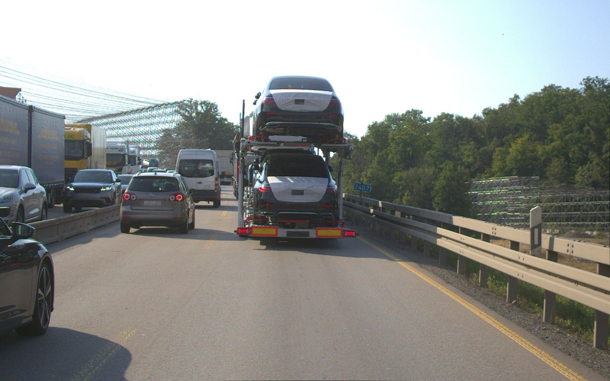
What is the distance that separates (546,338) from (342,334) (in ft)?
6.40

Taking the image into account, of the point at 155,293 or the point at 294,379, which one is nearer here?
the point at 294,379

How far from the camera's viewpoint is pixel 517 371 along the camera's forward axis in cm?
852

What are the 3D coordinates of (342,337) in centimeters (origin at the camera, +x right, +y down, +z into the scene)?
(38, 143, 1043)

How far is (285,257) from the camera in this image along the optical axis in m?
20.2

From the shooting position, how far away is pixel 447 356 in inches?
363

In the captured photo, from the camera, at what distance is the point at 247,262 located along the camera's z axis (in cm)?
1905

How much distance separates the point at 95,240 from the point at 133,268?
705 cm

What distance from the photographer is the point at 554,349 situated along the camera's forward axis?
9783 millimetres

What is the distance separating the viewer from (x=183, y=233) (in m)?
27.1

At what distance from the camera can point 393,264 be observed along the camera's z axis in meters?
19.1

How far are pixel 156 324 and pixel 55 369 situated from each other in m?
2.58

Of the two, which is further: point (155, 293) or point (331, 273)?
point (331, 273)

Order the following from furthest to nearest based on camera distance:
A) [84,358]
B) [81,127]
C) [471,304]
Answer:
[81,127] → [471,304] → [84,358]

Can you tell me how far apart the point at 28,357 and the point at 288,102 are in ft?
46.0

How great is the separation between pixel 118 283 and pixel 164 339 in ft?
16.6

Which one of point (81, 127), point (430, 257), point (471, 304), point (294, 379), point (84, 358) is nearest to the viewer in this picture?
point (294, 379)

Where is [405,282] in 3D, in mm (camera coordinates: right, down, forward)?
(1495, 1380, 15839)

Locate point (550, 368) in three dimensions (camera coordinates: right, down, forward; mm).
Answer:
(1999, 1458, 8790)

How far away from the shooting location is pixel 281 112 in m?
22.4

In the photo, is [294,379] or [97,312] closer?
[294,379]

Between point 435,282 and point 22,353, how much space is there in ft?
26.2

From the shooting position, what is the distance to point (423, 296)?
13.9 m
